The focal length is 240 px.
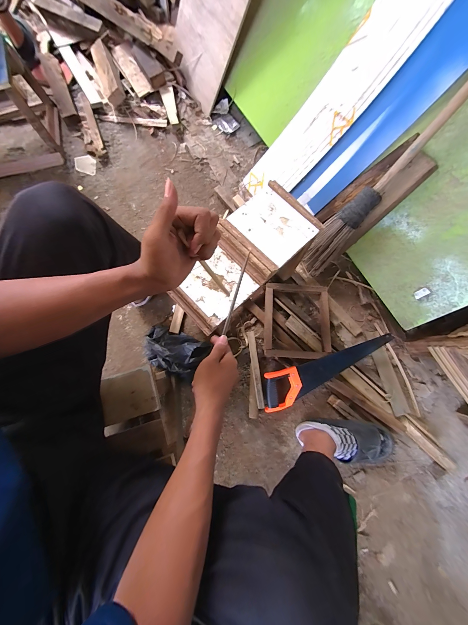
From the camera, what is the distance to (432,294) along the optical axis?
0.673 meters

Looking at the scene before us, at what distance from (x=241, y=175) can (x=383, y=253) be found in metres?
0.609

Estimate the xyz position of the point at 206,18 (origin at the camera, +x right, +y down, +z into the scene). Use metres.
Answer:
(-0.101, -1.061, 0.860)

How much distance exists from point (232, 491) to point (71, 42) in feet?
5.725

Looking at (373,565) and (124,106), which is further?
(124,106)

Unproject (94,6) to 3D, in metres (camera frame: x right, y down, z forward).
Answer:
(-0.563, -1.233, 0.959)

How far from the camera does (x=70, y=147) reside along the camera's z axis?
976 millimetres

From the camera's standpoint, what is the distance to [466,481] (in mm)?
712

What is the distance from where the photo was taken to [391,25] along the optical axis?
591mm

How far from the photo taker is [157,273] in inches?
10.96

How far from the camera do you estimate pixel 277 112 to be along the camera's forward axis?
877mm

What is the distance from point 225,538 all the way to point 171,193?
420 mm

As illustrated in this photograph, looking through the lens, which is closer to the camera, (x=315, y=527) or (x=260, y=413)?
(x=315, y=527)

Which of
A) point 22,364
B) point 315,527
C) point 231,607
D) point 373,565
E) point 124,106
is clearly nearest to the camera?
point 231,607

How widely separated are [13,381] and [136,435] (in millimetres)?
254

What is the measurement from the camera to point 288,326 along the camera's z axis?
0.787 meters

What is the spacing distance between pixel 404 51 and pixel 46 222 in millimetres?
887

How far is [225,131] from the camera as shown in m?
0.992

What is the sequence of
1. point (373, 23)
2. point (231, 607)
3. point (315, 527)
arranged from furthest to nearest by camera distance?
1. point (373, 23)
2. point (315, 527)
3. point (231, 607)

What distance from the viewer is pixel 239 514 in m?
0.329

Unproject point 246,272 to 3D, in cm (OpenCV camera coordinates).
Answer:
(2.9, -8.9, 53.2)

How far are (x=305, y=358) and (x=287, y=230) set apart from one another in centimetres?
39.5

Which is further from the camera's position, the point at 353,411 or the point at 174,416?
the point at 353,411
